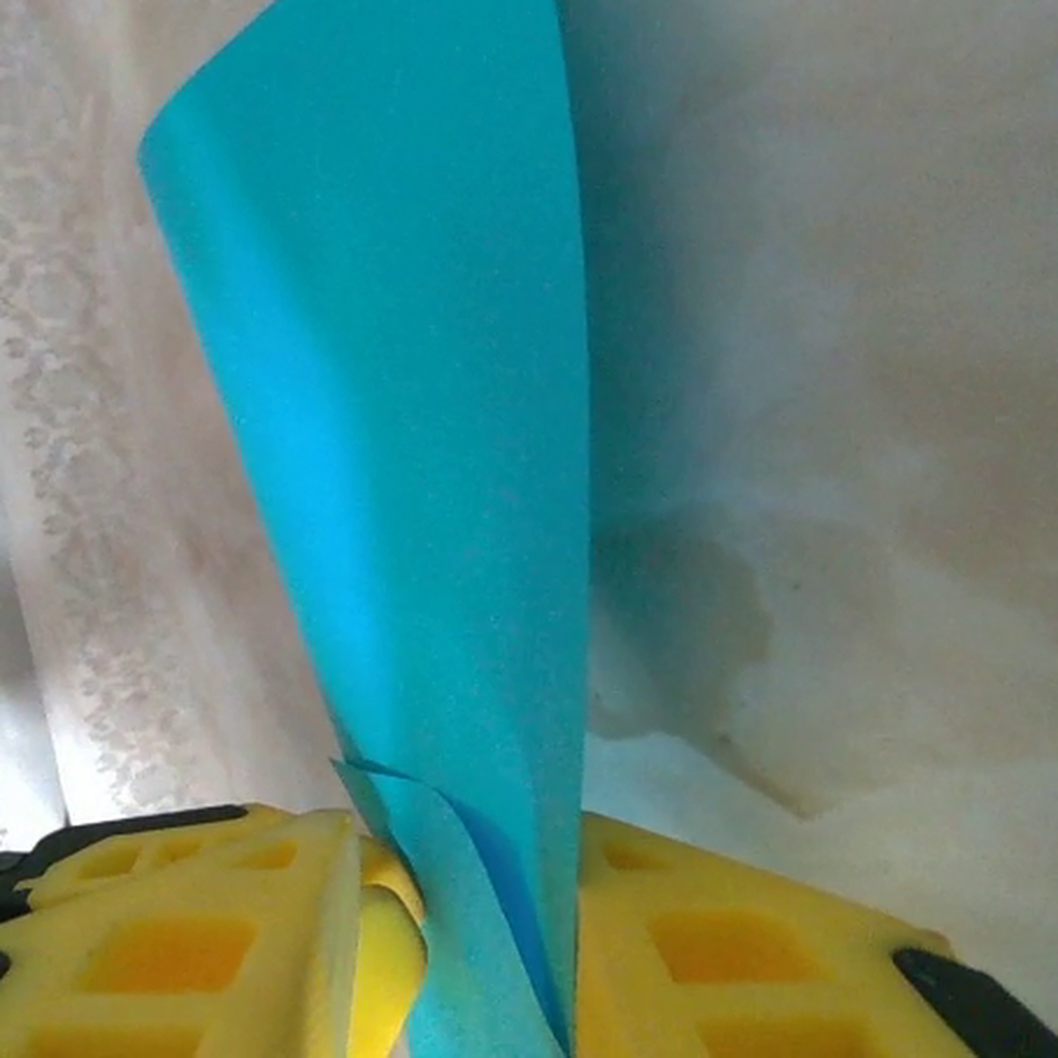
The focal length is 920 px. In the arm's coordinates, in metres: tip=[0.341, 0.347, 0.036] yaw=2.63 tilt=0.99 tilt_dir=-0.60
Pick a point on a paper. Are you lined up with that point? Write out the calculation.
Paper: at (361, 175)
Going straight down, the gripper lands at: (624, 773)
Offset right in the picture ≈ -0.038 m
Offset up in the picture ≈ 0.065 m
Picture right, in the arm's axes = (cos(yaw), sin(yaw)) = (cos(2.63), sin(2.63)) = (-0.872, 0.490)
Picture up, in the arm's axes = (-sin(yaw), cos(yaw)) = (-0.490, -0.872)
Move = offset right · picture right + offset up · picture up = -0.038 · (-0.872, 0.490) + 0.065 · (-0.490, -0.872) = (0.001, -0.075) m
Target = tip + move = (0.341, 0.347) + (0.001, -0.075) = (0.342, 0.272) m
Length of the move = √(0.001² + (-0.075)²) = 0.075 m
Lined up (within 0.02 m)? 0.075 ≥ 0.02, so no
